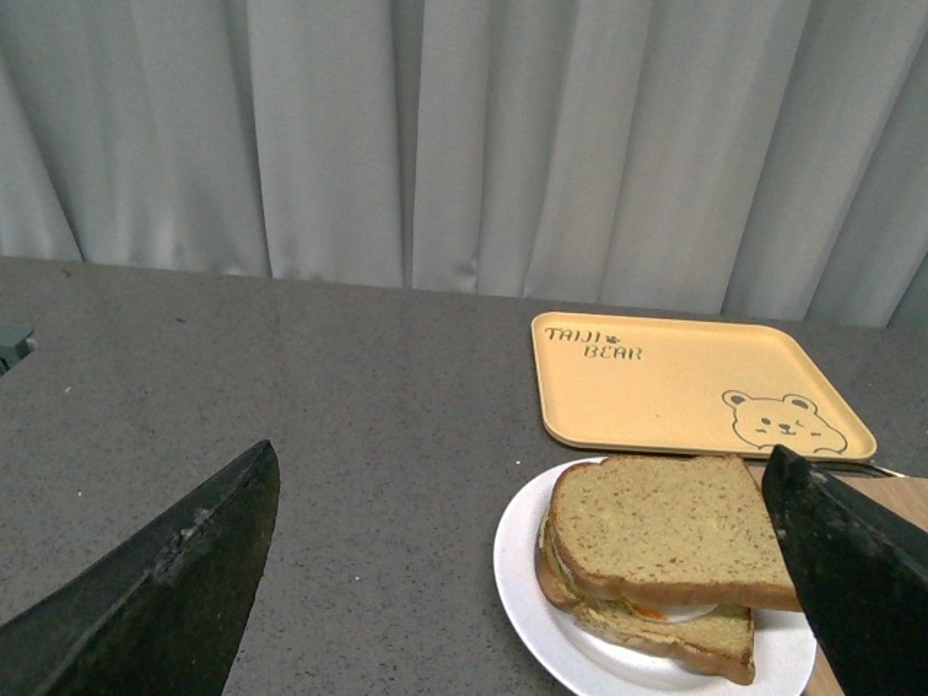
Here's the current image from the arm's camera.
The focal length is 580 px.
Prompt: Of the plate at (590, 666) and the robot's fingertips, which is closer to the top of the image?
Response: the robot's fingertips

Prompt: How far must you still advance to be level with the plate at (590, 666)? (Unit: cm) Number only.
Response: 11.5

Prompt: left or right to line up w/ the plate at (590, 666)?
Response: right

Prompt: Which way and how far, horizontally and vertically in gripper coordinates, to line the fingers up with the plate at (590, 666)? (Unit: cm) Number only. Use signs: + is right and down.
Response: 6.2, 24.7

